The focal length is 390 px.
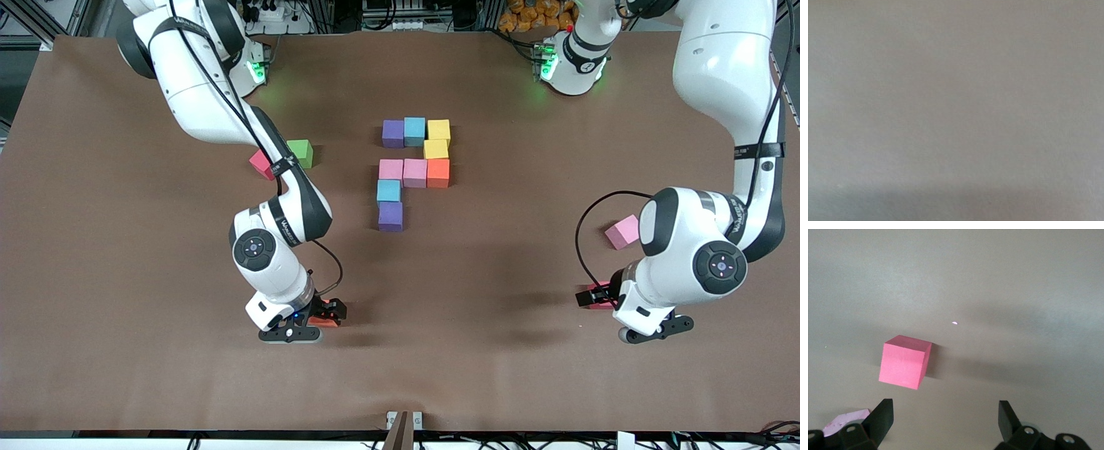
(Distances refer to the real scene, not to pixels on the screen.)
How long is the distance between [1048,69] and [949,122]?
0.072 m

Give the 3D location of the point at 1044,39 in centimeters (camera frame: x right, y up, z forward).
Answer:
(5.7, 4.6, 25.3)

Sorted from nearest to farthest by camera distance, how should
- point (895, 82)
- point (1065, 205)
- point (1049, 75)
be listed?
1. point (1065, 205)
2. point (1049, 75)
3. point (895, 82)

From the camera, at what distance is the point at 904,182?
9.95 inches

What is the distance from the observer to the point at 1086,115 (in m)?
0.235

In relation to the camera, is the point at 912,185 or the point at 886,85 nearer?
the point at 912,185

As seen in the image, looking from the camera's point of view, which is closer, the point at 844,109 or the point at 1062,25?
the point at 1062,25

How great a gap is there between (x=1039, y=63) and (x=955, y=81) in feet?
0.183

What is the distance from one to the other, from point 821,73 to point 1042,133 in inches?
6.14

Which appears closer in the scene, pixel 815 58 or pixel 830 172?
pixel 830 172

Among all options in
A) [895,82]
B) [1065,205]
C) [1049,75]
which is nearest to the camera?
[1065,205]

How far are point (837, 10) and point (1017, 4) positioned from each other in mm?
125

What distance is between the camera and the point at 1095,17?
9.78 inches

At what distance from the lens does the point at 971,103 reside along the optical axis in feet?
0.835

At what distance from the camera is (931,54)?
26.9 centimetres

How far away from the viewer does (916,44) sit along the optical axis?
27.3cm

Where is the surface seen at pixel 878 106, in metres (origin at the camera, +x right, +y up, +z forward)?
(-0.050, 0.002, 0.269)

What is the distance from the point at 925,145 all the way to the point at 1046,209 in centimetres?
8.7

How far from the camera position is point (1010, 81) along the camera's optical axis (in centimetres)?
25.2

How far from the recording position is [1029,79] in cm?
24.9

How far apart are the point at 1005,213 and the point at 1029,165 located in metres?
0.033

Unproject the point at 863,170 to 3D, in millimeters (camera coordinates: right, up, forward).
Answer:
(-60, -40, 261)

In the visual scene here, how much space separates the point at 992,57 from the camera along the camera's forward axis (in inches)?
10.17
